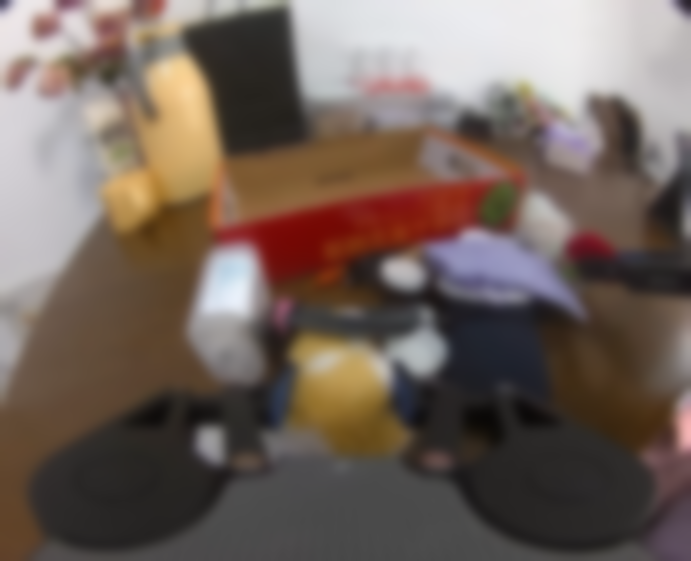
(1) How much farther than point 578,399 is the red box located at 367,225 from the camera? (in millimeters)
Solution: 106
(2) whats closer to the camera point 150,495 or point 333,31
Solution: point 150,495
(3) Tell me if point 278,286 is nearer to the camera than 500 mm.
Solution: Yes
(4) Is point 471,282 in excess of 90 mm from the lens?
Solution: Yes
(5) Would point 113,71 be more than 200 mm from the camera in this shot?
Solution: Yes
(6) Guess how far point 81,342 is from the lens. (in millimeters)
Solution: 256
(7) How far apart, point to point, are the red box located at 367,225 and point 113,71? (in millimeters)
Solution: 599
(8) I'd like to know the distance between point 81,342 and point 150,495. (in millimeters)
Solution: 323
